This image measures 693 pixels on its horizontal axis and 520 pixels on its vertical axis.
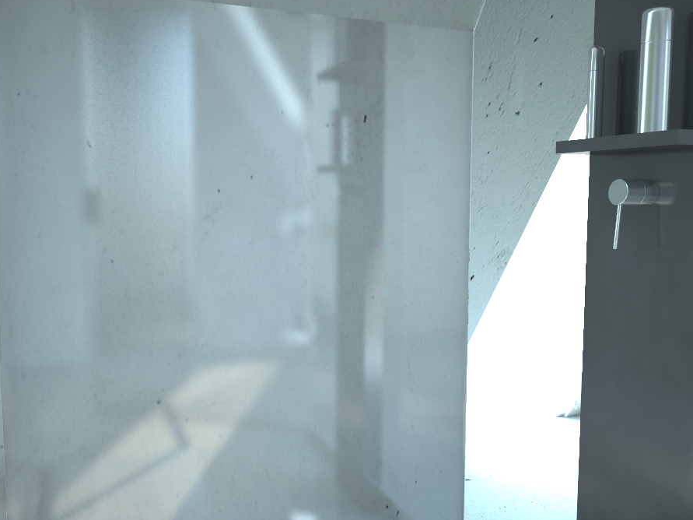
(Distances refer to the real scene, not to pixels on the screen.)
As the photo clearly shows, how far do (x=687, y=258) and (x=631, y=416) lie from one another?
0.27 meters

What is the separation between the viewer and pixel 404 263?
5.20 ft

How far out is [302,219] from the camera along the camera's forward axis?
1.49 metres

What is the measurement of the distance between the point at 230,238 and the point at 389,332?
427mm

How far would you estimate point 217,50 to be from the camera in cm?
139

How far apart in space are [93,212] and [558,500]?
106 cm

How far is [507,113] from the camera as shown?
1473 millimetres

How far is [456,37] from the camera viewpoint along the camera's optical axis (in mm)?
1579

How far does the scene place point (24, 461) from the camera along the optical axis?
1.33 meters

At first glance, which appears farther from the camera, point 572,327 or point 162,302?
point 162,302

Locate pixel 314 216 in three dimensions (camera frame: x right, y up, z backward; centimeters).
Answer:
(-7, 9, -149)

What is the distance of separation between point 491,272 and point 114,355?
82 cm

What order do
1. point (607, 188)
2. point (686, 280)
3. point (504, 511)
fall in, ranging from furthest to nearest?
point (504, 511)
point (607, 188)
point (686, 280)

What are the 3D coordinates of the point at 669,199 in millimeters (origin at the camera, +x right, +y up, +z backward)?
(473, 88, -998)

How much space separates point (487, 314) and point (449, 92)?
1.71ft

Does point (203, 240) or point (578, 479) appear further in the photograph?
point (203, 240)

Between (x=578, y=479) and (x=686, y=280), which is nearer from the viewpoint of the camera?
(x=686, y=280)

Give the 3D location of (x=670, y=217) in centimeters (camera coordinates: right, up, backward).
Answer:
(47, 6, -100)

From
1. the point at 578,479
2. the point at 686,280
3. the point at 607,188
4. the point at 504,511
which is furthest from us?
the point at 504,511

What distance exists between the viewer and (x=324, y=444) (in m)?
1.55

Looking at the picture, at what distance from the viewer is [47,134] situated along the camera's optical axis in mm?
1291

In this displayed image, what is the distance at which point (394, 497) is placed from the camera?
1.63 metres

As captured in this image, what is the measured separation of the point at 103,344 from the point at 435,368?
2.46 ft
